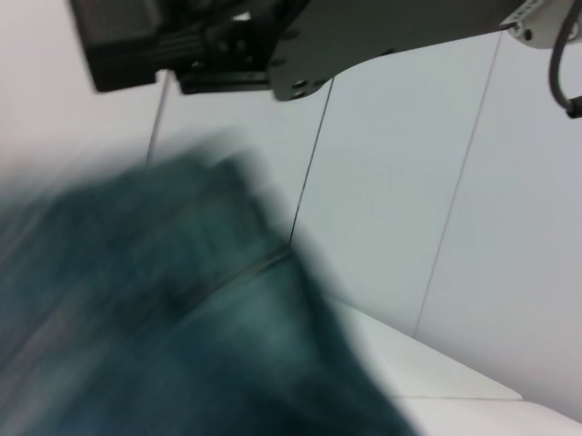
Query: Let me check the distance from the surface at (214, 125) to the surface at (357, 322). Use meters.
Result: 0.471
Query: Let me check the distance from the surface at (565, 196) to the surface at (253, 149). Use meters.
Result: 0.596
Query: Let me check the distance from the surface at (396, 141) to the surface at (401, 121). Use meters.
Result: 0.041
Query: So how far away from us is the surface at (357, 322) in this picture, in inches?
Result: 37.3
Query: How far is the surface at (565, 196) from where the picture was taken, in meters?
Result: 0.812
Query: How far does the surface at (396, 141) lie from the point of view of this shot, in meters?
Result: 1.098
